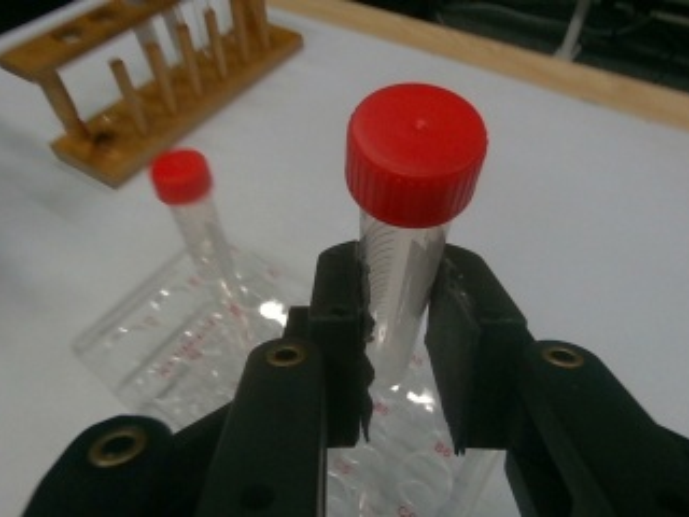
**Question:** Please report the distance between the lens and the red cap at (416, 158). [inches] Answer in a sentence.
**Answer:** The camera sees the red cap at (416, 158) at a depth of 2.5 in.

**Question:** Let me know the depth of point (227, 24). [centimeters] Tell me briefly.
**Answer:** The z-distance from the camera to point (227, 24) is 49.8 cm.

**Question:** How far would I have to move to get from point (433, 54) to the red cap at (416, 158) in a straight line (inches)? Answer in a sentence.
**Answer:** In the real scene, point (433, 54) and the red cap at (416, 158) are separated by 19.0 in, point to point.

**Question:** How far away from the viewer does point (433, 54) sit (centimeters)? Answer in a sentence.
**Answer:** In this image, the depth of point (433, 54) is roughly 49.3 cm.

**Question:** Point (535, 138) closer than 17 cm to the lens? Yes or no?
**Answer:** no

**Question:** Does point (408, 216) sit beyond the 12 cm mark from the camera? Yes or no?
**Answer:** no

